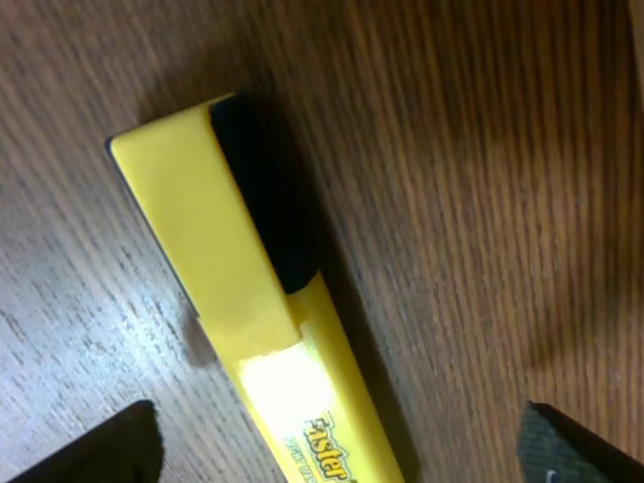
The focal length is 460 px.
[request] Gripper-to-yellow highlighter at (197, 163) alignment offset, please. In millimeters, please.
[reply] Left: 21 mm, up: 55 mm
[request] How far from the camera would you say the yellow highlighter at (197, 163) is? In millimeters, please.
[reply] ~67 mm
